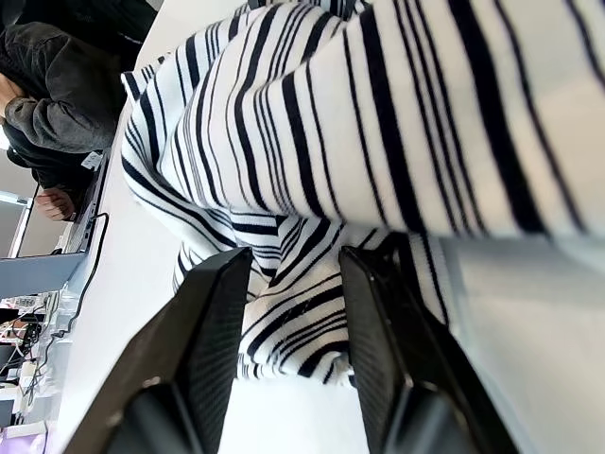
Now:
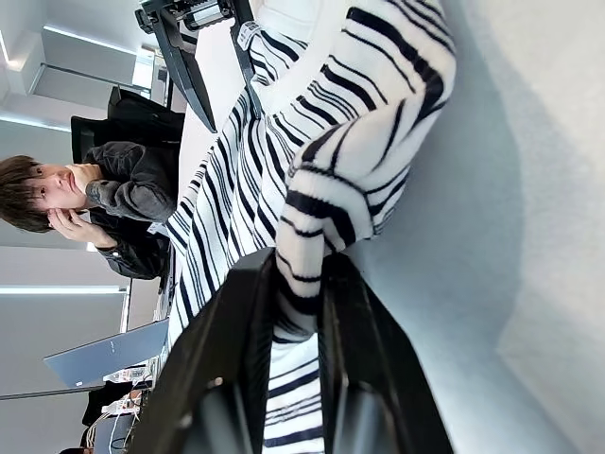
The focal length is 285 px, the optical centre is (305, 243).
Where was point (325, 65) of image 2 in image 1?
out of view
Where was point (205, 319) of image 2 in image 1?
on the gripper
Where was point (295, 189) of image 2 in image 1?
moved
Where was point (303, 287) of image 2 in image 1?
moved
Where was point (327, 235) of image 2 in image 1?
moved
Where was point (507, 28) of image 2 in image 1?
out of view
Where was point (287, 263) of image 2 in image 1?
moved
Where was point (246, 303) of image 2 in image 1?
on the gripper
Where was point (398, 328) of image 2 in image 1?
on the gripper
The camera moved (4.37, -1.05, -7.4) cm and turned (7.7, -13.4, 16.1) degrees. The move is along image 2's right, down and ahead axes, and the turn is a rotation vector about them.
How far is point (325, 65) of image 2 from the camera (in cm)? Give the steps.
Same point in image 1: out of view, so can't triangulate
Depth by eye ≈ 12.1 cm
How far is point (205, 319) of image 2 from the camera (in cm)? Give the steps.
Same point in image 1: it moves with the camera, so can't triangulate
Depth by eye ≈ 6.1 cm
